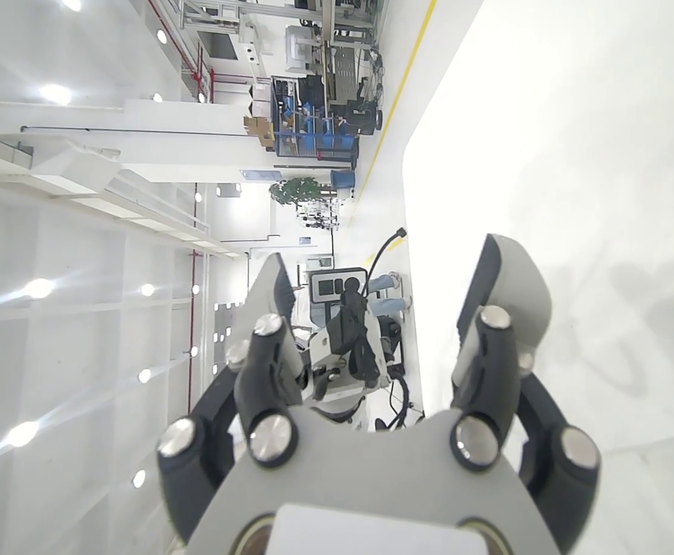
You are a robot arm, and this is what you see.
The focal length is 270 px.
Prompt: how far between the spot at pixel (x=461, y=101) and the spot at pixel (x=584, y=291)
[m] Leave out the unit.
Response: 0.30

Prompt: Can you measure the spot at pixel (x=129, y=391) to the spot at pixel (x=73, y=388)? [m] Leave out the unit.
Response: 0.97

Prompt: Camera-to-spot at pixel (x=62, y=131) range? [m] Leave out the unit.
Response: 4.66

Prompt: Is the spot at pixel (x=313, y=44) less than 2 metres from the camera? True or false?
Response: false

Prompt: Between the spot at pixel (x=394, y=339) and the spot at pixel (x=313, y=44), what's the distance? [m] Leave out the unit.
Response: 3.89

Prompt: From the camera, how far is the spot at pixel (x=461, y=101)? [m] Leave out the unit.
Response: 0.33

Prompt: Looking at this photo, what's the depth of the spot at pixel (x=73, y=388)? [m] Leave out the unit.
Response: 4.80

